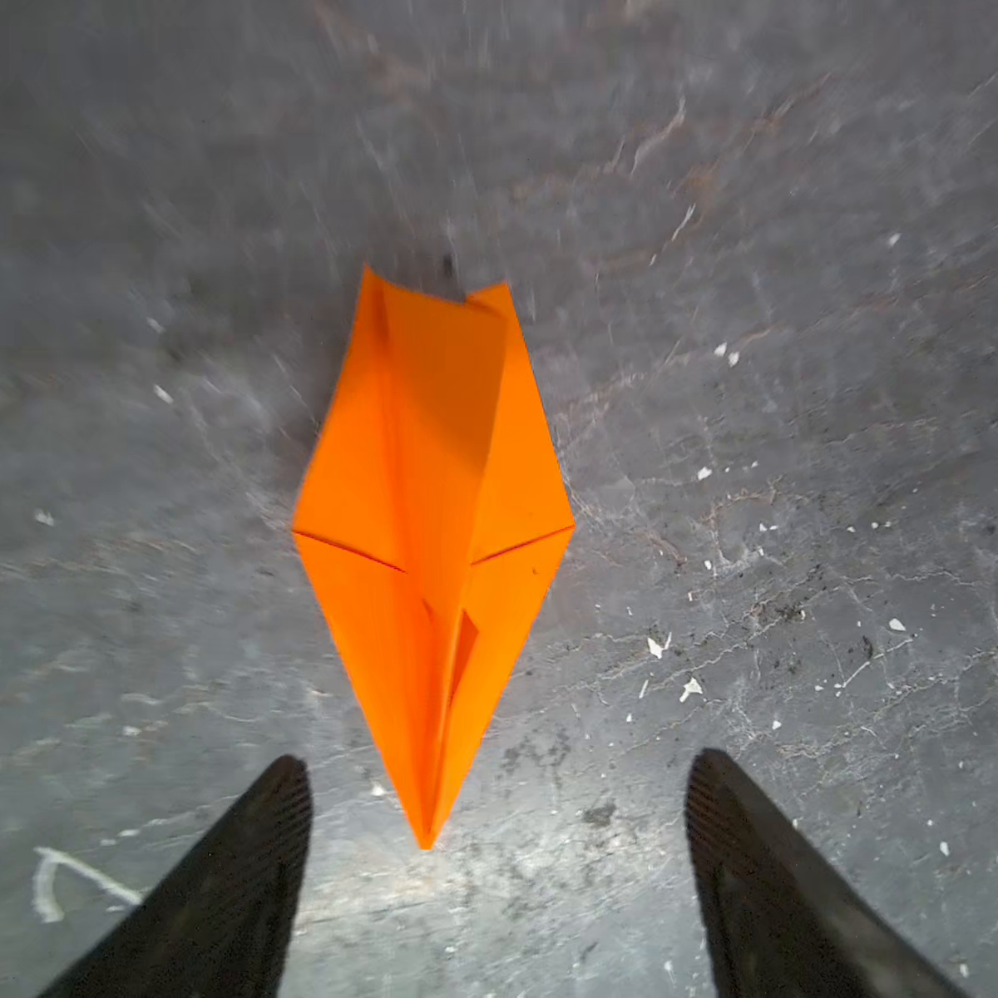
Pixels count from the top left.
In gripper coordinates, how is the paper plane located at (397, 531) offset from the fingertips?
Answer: Left: 3.4 cm, then down: 2.0 cm, then forward: 11.1 cm.
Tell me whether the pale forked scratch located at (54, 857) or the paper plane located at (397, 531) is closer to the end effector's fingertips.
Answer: The paper plane.
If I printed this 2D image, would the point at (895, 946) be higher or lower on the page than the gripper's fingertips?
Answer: Lower.
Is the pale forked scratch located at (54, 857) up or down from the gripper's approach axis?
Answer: Down.
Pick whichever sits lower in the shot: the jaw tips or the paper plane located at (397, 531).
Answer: The jaw tips.
